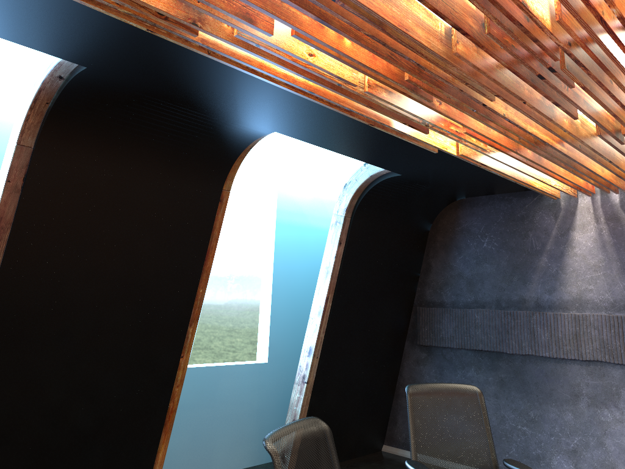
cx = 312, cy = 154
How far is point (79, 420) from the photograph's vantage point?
3931 millimetres

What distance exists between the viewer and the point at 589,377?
5278mm

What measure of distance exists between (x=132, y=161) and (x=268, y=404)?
359 centimetres

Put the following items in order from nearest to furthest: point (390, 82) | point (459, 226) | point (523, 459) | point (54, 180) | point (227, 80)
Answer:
point (390, 82), point (227, 80), point (54, 180), point (523, 459), point (459, 226)

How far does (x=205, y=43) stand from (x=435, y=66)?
121 cm

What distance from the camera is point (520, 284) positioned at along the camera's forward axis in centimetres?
595

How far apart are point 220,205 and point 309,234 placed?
2585mm

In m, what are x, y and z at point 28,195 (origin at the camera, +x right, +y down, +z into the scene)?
(-1.88, 0.27, 3.54)

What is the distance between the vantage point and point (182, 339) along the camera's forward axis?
4469mm

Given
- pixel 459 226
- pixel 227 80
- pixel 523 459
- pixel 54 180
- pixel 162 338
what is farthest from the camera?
pixel 459 226

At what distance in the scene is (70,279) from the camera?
12.4 ft

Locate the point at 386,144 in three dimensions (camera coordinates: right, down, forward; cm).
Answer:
(62, -8, 448)

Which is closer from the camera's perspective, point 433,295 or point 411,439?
point 411,439

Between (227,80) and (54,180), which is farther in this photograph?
(54,180)

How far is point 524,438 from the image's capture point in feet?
18.3

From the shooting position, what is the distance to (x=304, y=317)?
22.1 feet

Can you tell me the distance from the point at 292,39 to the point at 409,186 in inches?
142

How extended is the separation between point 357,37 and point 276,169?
440 cm

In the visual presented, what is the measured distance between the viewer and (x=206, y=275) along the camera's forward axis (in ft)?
15.1

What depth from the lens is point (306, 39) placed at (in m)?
2.53

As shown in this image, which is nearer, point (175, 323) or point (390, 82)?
point (390, 82)

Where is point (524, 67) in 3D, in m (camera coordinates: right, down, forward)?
(1.12, -0.46, 2.83)

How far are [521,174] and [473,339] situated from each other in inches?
87.9
